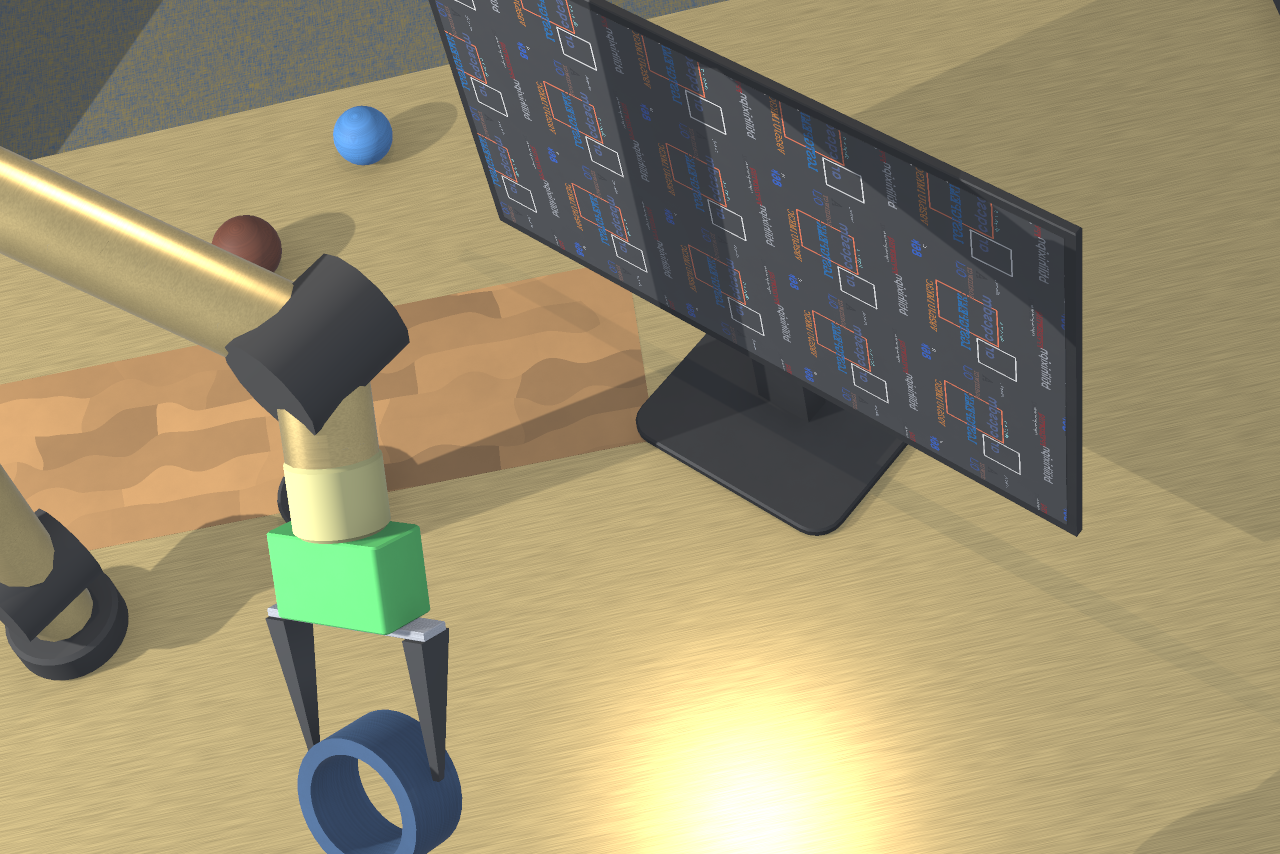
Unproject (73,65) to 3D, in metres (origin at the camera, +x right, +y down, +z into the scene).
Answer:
(-0.926, -0.591, 3.770)

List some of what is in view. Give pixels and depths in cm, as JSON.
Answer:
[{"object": "ball", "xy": [362, 135], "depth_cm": 223.8}, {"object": "monitor", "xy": [784, 263], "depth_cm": 180.7}]

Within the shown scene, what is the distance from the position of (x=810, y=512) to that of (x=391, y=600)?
61.9cm

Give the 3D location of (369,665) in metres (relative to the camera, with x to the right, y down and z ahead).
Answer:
(-0.230, 0.203, 1.958)

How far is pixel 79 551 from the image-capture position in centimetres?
192.7

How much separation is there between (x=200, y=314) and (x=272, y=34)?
244.1cm

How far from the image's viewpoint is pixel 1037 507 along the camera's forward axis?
1830mm

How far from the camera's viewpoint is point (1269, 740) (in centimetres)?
179.2

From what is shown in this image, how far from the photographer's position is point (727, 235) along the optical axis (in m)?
1.835

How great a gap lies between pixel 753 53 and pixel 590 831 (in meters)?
0.839

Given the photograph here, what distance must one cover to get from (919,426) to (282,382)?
0.661 metres

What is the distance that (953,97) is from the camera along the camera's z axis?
2214mm

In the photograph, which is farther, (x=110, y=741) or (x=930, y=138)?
(x=930, y=138)

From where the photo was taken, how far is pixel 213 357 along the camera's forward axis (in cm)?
217.6

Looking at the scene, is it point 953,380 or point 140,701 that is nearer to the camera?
point 953,380

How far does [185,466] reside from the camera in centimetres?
210.8

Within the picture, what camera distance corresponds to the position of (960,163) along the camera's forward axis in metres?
2.166

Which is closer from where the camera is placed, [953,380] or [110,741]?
[953,380]
